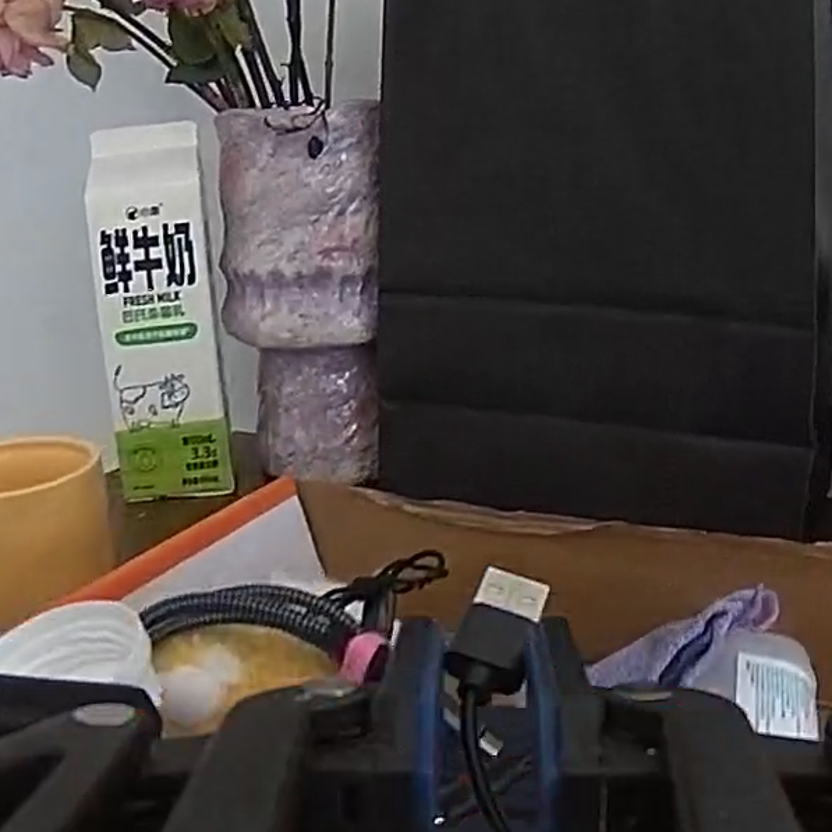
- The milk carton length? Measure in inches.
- Roughly 9.1 inches
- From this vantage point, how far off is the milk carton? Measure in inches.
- Roughly 23.3 inches
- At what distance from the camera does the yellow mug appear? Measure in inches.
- Roughly 17.0 inches
